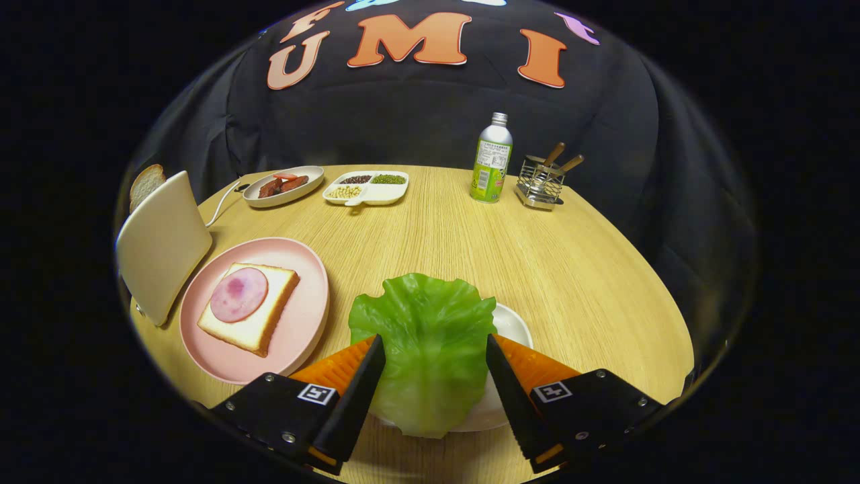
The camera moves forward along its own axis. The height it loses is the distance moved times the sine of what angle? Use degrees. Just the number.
39
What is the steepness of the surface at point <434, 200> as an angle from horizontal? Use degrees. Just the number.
0
